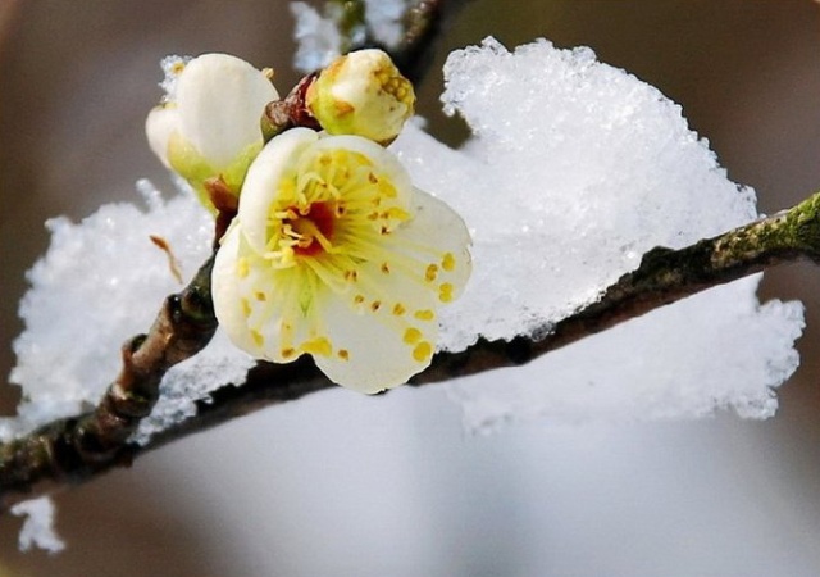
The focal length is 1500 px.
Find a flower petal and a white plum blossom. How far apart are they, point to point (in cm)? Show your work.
Flower petal: at (232, 290), depth ≈ 12.4 cm
White plum blossom: at (338, 262), depth ≈ 13.2 cm
Gap across the image ≈ 0.9 cm
Depth gap = 13.2 - 12.4 = 0.8 cm
Straight-line distance = √(gap across the image² + depth gap²) = √(0.9² + 0.8²) = 1.2 cm
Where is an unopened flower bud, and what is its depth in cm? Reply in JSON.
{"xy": [361, 96], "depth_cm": 11.6}
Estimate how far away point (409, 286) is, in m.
0.13
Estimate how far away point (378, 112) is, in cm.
11.8
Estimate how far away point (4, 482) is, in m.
0.18
